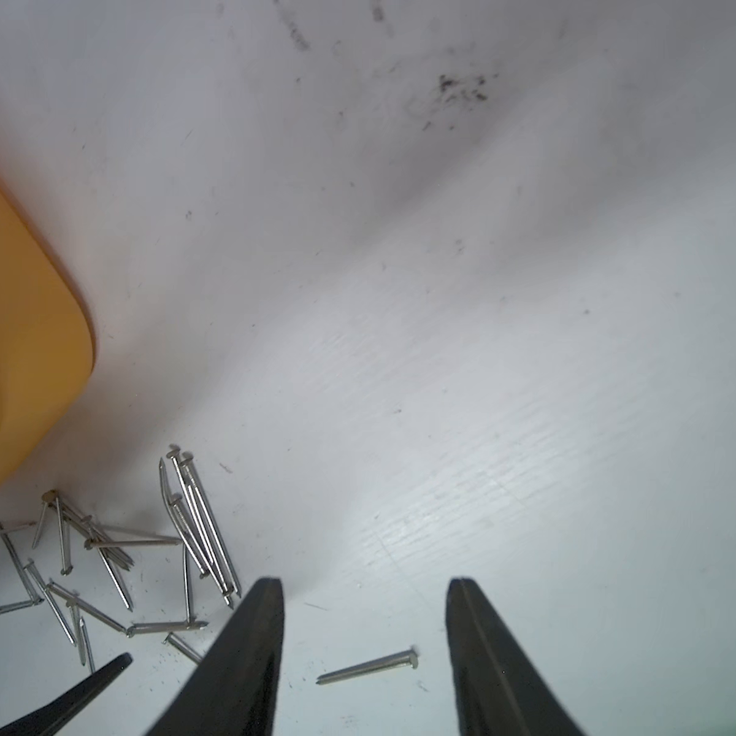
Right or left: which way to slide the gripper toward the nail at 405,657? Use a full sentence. Aligning the TCP with the nail at 405,657 requires a shift to the right.
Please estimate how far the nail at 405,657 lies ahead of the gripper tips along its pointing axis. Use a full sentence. Measured along the approach axis, the fingertips are short of the nail at 405,657 by 72 mm.
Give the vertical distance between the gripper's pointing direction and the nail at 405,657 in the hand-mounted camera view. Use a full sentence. Measured in the wrist cam image, the nail at 405,657's vertical distance from the end effector's aim line is 145 mm down.
